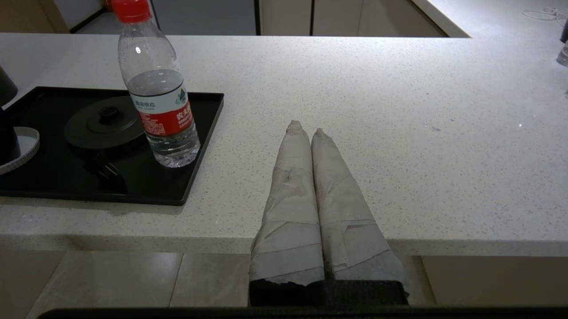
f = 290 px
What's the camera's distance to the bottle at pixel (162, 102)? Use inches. 13.0 inches
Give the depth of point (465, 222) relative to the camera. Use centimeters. 34.5 centimeters
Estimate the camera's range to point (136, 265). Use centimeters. 113.0 centimeters
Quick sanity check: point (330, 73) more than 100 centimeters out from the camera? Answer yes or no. No
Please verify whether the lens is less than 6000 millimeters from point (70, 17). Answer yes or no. Yes
